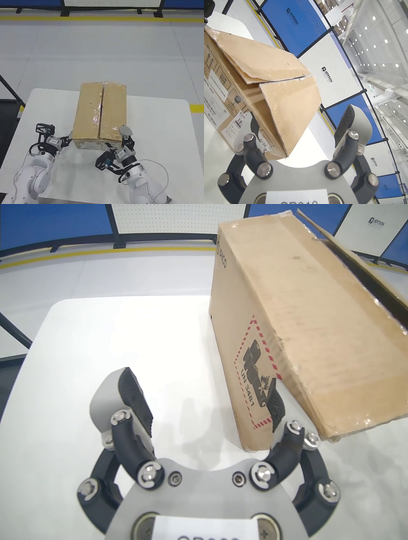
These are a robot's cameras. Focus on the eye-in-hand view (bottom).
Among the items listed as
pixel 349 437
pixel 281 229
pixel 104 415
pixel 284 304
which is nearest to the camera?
pixel 104 415

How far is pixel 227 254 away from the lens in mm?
184

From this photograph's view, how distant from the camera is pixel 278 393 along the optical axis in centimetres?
9.5

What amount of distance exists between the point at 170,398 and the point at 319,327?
0.21m

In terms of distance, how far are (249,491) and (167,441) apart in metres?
0.19

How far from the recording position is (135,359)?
27.8cm

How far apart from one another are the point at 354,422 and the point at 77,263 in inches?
89.11

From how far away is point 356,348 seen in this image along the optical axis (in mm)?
100

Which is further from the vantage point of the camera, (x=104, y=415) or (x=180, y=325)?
(x=180, y=325)

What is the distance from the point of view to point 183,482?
5.6 cm

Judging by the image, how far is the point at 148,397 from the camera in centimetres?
24.7

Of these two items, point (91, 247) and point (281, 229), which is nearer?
point (281, 229)

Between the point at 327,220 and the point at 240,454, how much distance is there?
3.20 metres

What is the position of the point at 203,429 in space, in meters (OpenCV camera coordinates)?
(-0.007, 0.088, 0.230)

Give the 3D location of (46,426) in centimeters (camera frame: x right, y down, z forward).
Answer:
(-23.7, 8.0, 20.8)

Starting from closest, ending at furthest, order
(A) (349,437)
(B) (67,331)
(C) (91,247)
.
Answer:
1. (A) (349,437)
2. (B) (67,331)
3. (C) (91,247)

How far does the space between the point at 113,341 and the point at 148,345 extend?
6.8 centimetres

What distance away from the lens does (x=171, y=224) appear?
1656 millimetres

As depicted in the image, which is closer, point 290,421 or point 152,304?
point 290,421

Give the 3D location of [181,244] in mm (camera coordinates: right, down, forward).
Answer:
(-334, -1620, 1845)

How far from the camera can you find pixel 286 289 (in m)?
0.13

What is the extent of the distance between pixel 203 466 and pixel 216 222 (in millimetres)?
2459

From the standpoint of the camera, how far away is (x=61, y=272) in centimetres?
134.6
